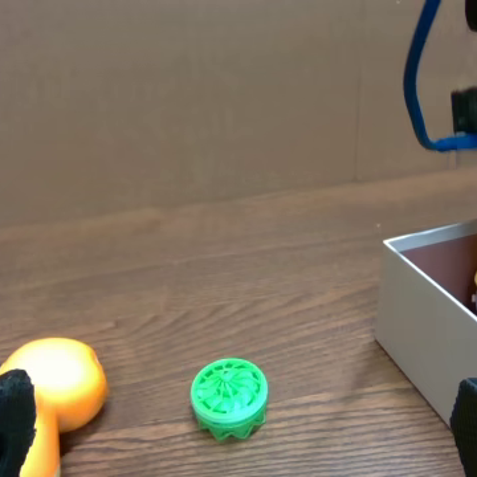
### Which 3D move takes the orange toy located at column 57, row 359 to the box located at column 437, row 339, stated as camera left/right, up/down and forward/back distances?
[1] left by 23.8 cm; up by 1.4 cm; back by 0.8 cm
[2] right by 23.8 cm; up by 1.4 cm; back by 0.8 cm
2

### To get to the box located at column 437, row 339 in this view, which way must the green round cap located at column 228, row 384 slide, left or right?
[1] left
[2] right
2

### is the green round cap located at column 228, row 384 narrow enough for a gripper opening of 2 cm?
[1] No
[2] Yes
1

